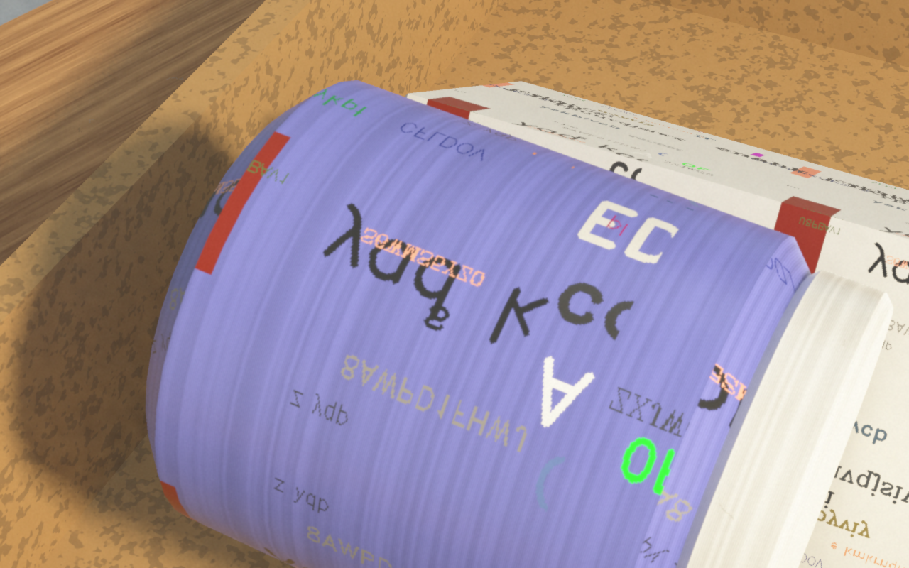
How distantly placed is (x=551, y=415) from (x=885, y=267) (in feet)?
0.313

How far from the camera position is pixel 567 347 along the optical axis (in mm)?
249

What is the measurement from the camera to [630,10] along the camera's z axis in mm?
535

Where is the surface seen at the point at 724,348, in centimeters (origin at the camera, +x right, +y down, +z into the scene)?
(4.1, 1.0, 24.6)

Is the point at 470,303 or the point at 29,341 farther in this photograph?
the point at 29,341

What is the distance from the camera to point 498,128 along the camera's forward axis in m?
0.335

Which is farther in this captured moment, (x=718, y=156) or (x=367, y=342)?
(x=718, y=156)

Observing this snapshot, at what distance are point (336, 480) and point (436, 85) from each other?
265mm

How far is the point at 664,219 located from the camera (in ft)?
0.873

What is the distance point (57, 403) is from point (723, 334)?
0.576 ft

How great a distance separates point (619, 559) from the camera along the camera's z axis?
24.4 centimetres

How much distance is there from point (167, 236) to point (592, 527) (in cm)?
17.3

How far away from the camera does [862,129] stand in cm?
48.8

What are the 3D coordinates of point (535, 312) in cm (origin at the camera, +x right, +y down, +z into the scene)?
(1.3, 0.4, 25.2)

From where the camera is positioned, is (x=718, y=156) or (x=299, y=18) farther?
(x=299, y=18)

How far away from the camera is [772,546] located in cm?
24.0

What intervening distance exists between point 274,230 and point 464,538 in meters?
0.059

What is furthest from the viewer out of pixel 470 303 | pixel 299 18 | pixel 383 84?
pixel 383 84

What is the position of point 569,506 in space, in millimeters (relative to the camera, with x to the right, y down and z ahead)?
(18, 34, 246)

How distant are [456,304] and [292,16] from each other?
177 millimetres

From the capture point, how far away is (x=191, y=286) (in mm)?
264

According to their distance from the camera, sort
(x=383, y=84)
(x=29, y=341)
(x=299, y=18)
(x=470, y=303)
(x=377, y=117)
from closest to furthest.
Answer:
(x=470, y=303)
(x=377, y=117)
(x=29, y=341)
(x=299, y=18)
(x=383, y=84)

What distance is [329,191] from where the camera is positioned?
0.266 m
